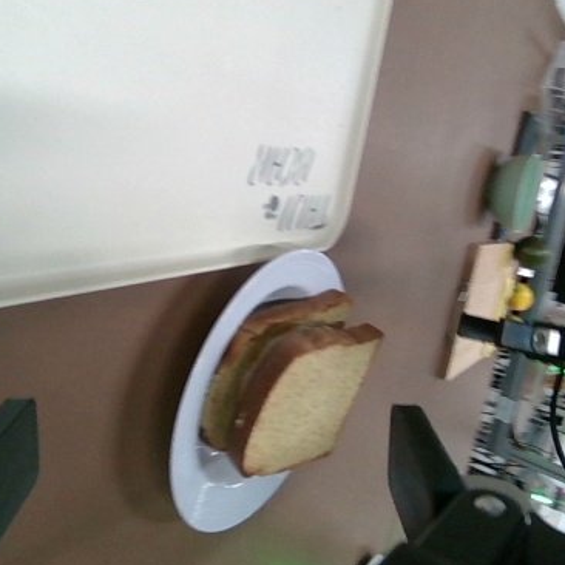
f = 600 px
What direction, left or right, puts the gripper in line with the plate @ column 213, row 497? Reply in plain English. Relative to my fingers, the plate @ column 213, row 497 is on my left.
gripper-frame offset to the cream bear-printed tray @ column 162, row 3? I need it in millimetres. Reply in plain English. The TCP reaches the cream bear-printed tray @ column 162, row 3 after a tool-frame translation of 37 millimetres left, 158 millimetres up and 167 millimetres forward.
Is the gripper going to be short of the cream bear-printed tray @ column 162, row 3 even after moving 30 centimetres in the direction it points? No.
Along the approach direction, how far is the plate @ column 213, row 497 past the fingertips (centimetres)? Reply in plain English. For the fingertips to be even with the plate @ column 213, row 497, the arm must advance 24.9 centimetres.
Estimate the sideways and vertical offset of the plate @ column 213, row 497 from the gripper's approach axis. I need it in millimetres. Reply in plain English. The sideways and vertical offset from the gripper's axis to the plate @ column 213, row 497 is 17 millimetres left and 166 millimetres down.
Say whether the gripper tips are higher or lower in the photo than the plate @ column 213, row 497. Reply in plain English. In the photo, the gripper tips appear higher than the plate @ column 213, row 497.
